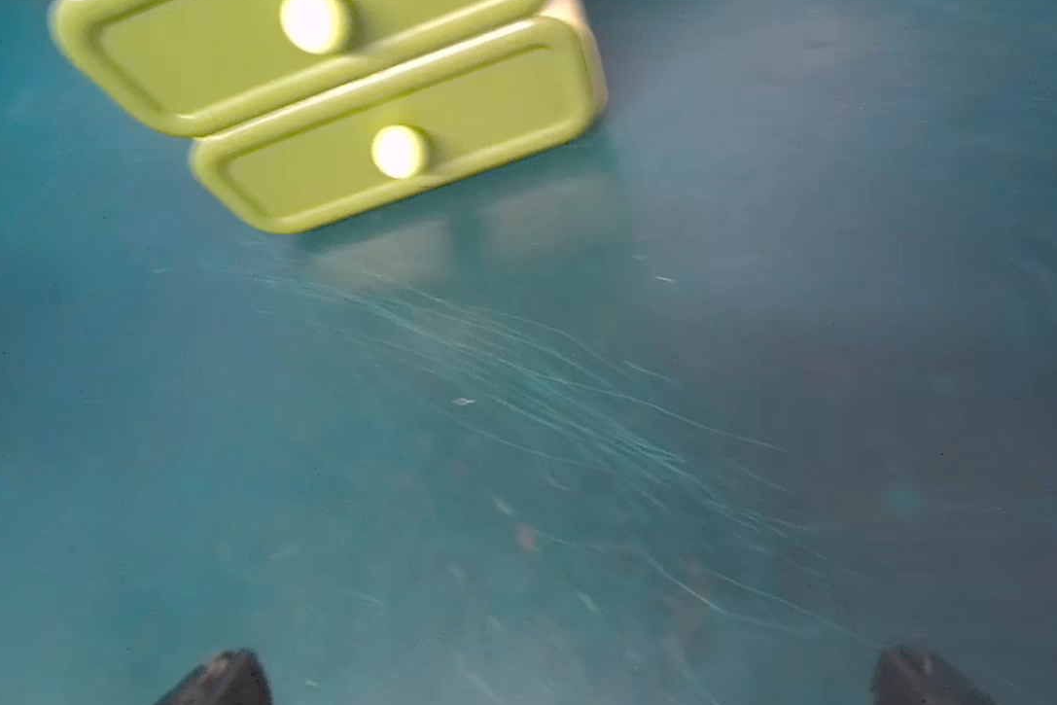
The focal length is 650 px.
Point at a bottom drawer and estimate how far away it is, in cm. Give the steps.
Position in the image: (499, 97)
Edges: (221, 199), (592, 62)
Apparent size = sqrt((592 - 221)^2 + (199 - 62)^2) = 395 px
Real size ≈ 19.6 cm
Depth = focal length * real size / apparent size = 650 * 19.6 / 395 = 32.3 cm
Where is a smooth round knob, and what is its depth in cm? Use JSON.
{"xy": [402, 150], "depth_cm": 32.0}
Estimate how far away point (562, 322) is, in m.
0.312
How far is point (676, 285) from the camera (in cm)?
30.6
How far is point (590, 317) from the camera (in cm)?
30.9
